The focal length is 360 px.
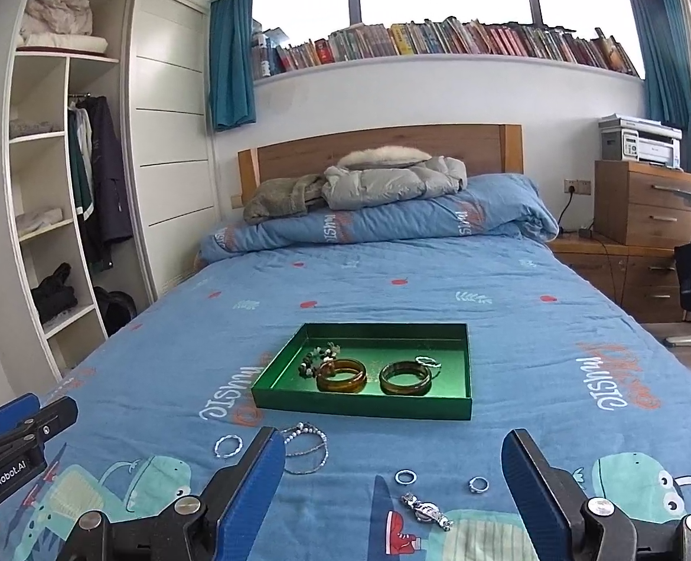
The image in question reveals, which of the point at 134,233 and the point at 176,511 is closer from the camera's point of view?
the point at 176,511

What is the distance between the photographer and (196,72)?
187.6 cm

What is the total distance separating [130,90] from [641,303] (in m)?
2.786

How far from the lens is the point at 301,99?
6.338 feet

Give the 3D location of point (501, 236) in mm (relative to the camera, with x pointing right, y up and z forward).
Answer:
(647, 199, 1427)

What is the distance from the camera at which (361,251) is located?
4.513 feet

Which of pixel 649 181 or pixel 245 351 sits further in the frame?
pixel 649 181

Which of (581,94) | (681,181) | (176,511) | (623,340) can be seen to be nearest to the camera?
(176,511)

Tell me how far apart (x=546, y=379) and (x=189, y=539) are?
525 mm

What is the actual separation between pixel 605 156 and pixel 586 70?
543mm

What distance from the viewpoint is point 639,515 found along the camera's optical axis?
0.680 feet

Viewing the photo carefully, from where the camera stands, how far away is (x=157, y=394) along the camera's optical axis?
57.0 centimetres

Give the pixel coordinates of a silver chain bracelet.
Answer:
[305,442]

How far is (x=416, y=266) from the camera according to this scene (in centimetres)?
108.2

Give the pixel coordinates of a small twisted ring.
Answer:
(225,445)

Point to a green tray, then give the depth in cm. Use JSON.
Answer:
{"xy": [361, 406], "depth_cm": 44.5}

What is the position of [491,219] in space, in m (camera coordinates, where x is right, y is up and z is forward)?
(0.591, 0.265, 1.406)

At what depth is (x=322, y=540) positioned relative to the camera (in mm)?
278

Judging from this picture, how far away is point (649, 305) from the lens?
4.697ft

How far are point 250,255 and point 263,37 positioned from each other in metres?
1.413
